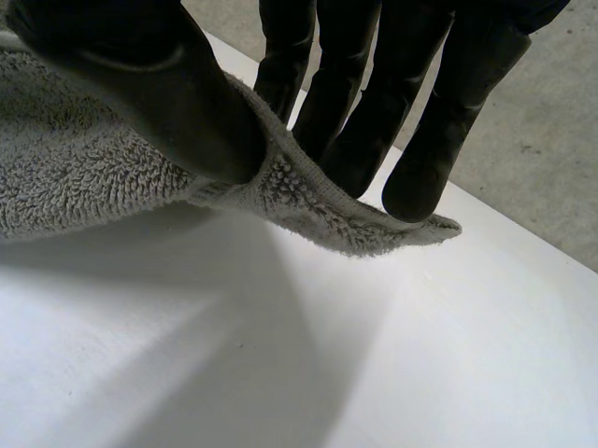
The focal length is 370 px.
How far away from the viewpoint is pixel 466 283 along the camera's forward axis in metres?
0.354

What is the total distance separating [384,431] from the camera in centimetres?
20.9

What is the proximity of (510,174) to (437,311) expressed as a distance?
40.3 centimetres

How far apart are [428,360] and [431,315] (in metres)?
0.045

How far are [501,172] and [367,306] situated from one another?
1.488 feet

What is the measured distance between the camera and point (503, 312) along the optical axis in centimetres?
34.3

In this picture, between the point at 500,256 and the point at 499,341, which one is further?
the point at 500,256

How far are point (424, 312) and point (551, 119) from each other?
438 mm

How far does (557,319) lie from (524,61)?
382mm

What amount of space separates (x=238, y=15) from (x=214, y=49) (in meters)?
0.096

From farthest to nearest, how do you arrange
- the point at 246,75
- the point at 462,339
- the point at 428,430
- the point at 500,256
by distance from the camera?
the point at 246,75 → the point at 500,256 → the point at 462,339 → the point at 428,430

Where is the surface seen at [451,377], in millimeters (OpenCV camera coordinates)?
(108, 109, 254)

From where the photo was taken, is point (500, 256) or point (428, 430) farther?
point (500, 256)

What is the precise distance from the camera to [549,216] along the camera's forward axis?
587mm

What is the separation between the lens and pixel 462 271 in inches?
14.49

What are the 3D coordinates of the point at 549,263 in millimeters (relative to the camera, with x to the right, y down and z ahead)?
(355, 60, 509)

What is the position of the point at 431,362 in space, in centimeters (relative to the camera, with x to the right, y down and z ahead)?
(9.6, 10.0, 25.8)

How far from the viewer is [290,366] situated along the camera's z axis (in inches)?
8.50

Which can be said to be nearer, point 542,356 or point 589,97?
point 542,356

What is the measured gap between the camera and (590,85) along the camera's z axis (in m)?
0.514

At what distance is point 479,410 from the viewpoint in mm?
243

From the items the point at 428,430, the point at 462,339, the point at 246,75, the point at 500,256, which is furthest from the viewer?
the point at 246,75

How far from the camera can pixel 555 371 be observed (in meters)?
0.304
